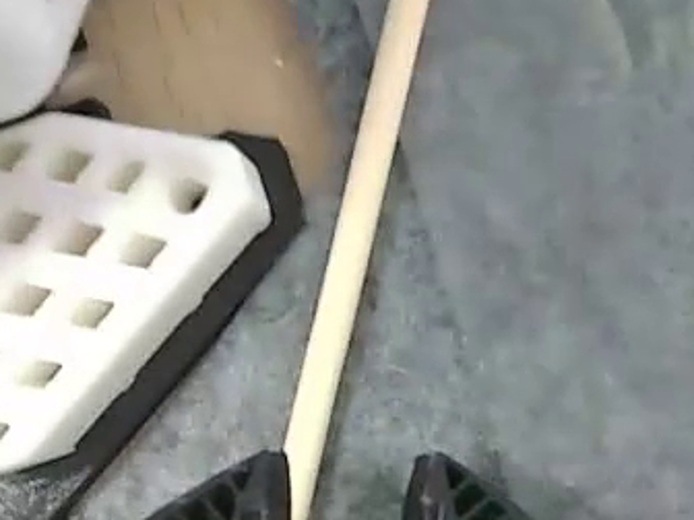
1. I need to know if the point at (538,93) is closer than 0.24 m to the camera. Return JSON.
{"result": true}
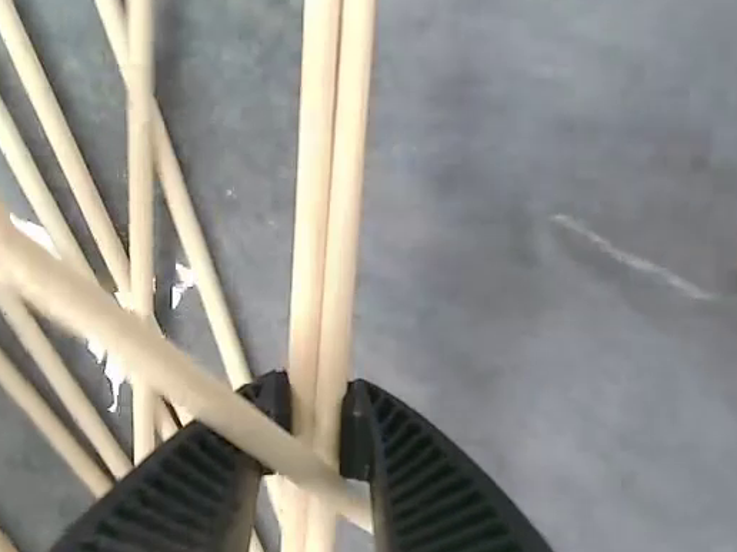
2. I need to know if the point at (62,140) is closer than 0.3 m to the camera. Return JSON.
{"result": true}
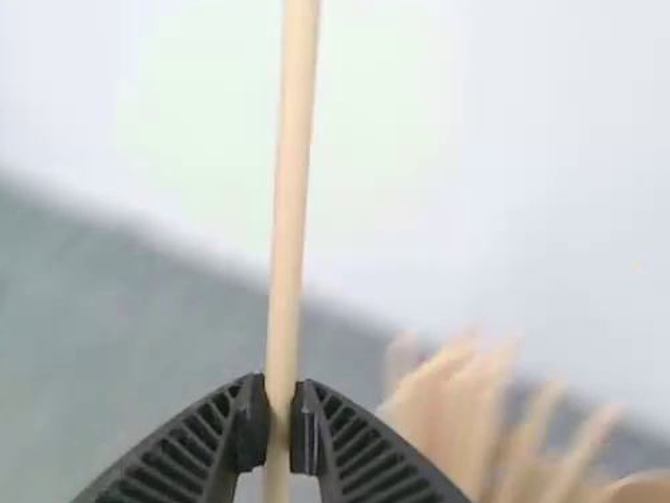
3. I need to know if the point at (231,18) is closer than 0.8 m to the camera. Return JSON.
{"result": true}
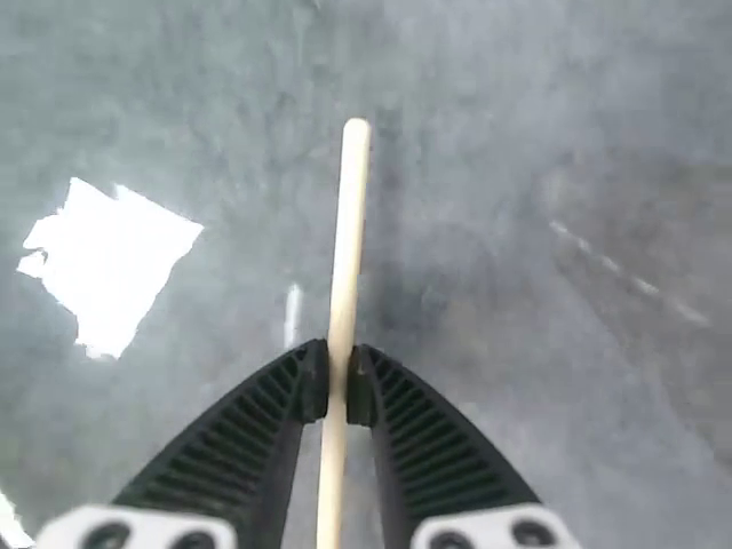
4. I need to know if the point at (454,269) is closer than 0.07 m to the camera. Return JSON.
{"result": false}
